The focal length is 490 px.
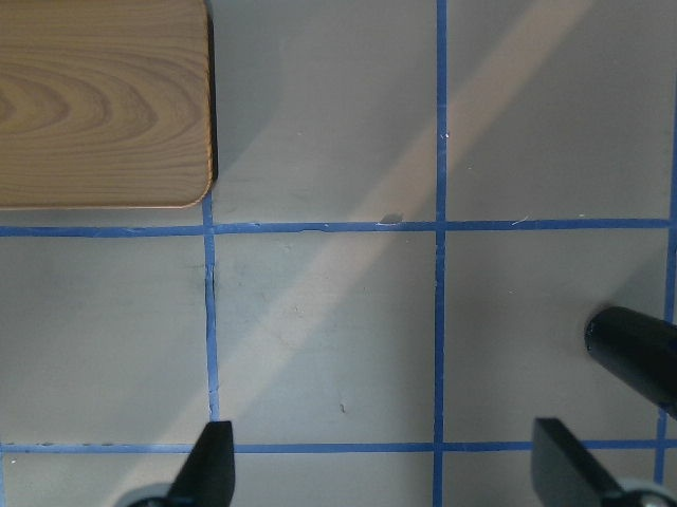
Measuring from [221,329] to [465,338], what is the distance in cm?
25.9

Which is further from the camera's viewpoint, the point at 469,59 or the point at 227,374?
the point at 227,374

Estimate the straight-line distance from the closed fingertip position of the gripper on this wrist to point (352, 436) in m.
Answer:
0.394

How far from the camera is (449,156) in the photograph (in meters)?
0.501

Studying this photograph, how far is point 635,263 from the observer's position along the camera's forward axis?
50.9 cm

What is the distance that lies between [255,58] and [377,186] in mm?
178

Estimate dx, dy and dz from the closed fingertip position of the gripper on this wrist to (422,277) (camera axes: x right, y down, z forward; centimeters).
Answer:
(7.1, -3.3, 35.2)

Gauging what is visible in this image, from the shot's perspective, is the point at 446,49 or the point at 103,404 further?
the point at 103,404

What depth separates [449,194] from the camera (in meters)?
0.504

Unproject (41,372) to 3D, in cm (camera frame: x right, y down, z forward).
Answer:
(-32.5, 12.9, 52.5)

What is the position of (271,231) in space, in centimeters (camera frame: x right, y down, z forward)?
(-7.5, -2.2, 50.9)

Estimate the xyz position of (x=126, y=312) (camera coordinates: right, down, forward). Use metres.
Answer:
(-0.230, 0.063, 0.518)

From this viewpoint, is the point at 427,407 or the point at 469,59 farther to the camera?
the point at 427,407

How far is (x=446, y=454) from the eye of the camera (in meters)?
0.529

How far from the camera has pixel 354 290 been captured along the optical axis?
0.514 meters

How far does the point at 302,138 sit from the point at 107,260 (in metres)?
0.241

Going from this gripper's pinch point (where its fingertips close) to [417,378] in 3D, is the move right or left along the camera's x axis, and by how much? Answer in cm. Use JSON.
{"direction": "right", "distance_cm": 6.7}

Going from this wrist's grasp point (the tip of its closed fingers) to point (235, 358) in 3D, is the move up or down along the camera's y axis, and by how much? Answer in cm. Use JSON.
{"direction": "down", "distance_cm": 5.5}

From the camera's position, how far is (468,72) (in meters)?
0.493

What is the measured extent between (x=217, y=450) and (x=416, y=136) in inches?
16.60

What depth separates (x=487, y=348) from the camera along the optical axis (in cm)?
51.8

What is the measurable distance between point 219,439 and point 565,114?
1.592 feet

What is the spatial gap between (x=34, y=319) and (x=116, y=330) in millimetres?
89

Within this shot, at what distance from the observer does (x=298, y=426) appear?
0.528 meters

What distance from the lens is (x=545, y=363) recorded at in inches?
20.46
